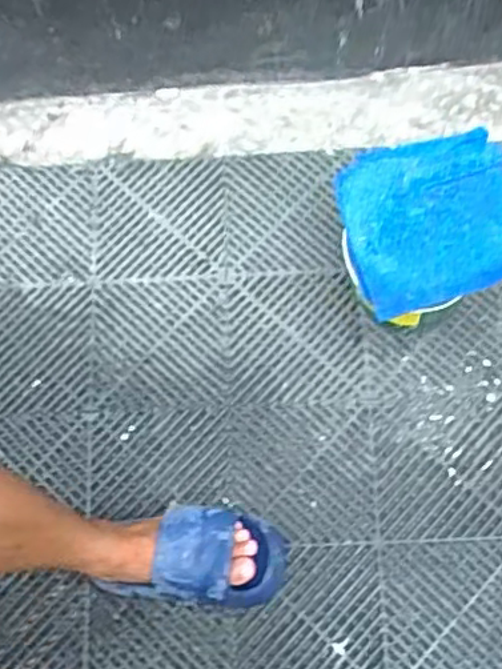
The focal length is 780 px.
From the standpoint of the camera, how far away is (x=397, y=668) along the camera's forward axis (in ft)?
3.213

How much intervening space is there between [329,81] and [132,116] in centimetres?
32.7

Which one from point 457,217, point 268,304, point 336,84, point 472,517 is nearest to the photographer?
point 457,217

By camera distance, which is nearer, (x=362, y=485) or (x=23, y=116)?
(x=362, y=485)

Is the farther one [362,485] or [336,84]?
[336,84]

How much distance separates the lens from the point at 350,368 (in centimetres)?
111.7

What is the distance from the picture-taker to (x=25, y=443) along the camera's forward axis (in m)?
1.119

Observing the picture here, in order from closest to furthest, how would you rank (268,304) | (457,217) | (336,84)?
1. (457,217)
2. (268,304)
3. (336,84)

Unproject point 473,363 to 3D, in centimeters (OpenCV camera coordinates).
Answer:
(32.1, 4.2, 111.2)

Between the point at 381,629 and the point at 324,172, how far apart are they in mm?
679

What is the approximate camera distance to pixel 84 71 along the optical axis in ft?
4.250

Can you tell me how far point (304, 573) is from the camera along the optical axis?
102.5 cm

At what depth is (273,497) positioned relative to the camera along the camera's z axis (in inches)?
41.83

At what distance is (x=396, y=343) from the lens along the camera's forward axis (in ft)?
3.668

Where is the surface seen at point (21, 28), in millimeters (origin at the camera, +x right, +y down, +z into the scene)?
(-338, -449, 1218)

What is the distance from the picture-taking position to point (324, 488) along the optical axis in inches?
41.87

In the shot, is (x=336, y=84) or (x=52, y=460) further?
(x=336, y=84)

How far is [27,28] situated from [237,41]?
0.312 meters

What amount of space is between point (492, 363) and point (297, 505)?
0.350 meters

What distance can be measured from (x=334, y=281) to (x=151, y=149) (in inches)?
16.40

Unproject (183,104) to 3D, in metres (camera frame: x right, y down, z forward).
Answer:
(-0.109, -0.369, 1.310)

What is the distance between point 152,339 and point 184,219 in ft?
0.648

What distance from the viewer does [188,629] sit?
102.0 cm
